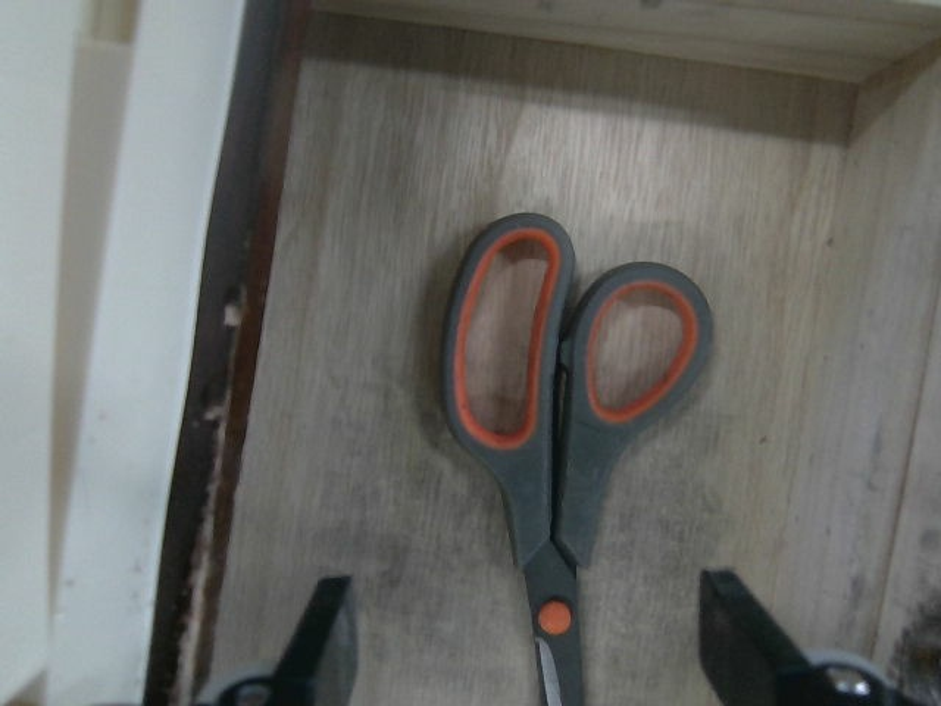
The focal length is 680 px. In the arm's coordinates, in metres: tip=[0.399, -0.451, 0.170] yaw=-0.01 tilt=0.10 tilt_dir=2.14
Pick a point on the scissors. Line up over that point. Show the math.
Scissors: pixel (550, 464)
Going straight down, the gripper lands at: (523, 545)
Offset right in the picture ≈ 0.008 m
Offset up in the picture ≈ 0.024 m
Picture right, in the arm's axes = (cos(yaw), sin(yaw)) = (cos(-0.01), sin(-0.01)) = (1.000, -0.010)
Picture up, in the arm's axes = (-sin(yaw), cos(yaw)) = (0.010, 1.000)
Move = offset right × picture right + offset up × picture up = 0.008 × (1.000, -0.010) + 0.024 × (0.010, 1.000) = (0.008, 0.024) m
New position = tip + move = (0.399, -0.451) + (0.008, 0.024) = (0.407, -0.427) m
Length of the move = √(0.008² + 0.024²) = 0.025 m
Already lined up (within 0.02 m)? 0.025 ≥ 0.02, so no
